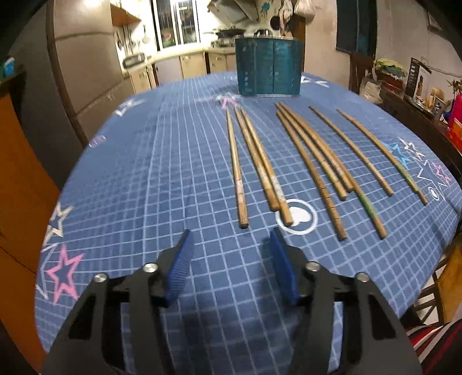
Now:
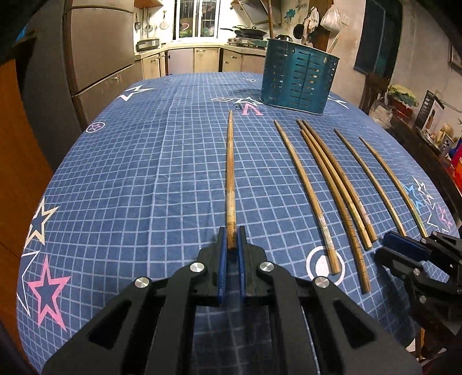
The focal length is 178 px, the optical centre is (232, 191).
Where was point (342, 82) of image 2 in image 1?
[326, 64]
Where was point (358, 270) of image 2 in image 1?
[331, 218]
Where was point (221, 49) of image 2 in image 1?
[206, 53]
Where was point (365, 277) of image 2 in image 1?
[337, 223]
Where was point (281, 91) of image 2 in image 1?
[255, 82]
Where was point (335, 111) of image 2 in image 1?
[313, 91]
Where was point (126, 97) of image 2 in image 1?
[121, 112]
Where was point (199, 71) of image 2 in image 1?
[188, 77]
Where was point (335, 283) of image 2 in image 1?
[307, 229]
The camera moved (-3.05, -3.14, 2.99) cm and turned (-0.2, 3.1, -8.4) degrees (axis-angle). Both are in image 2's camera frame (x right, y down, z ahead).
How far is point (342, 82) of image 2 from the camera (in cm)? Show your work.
Same point in image 1: (326, 64)
Lens distortion: too large to triangulate
Depth ≈ 109.2 cm
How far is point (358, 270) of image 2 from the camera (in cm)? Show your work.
Same point in image 1: (331, 218)
Lens distortion: too large to triangulate
Depth ≈ 11.1 cm
